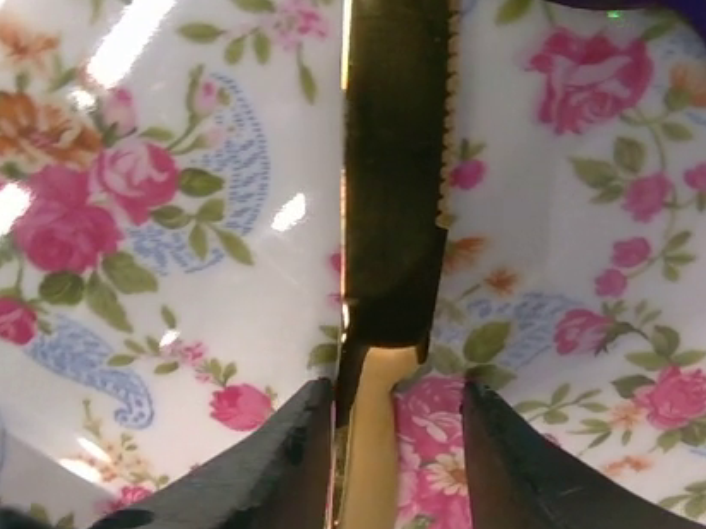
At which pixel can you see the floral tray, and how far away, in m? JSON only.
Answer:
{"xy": [105, 158], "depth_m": 0.128}

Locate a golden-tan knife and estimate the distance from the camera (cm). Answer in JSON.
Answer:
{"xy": [394, 158], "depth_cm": 11.6}

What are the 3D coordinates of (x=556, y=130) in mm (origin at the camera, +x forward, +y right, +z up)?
(115, 35, 23)

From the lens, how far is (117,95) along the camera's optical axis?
0.398 ft

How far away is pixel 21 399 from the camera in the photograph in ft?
0.546

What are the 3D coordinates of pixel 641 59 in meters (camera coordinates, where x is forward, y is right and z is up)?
(0.107, 0.046, 0.033)

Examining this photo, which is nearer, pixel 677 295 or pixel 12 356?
pixel 677 295

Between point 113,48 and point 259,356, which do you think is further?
point 259,356

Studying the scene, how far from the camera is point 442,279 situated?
13.3cm

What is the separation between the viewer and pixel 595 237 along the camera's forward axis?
0.407ft

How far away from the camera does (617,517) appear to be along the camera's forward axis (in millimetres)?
71

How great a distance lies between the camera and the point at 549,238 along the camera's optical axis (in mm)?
125

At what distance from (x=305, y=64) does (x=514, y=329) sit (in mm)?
66

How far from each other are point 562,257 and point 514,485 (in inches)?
2.19

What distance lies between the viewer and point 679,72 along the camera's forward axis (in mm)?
107

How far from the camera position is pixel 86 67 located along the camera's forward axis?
119 mm

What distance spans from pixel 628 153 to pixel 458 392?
0.063 metres

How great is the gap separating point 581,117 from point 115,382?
0.117 m
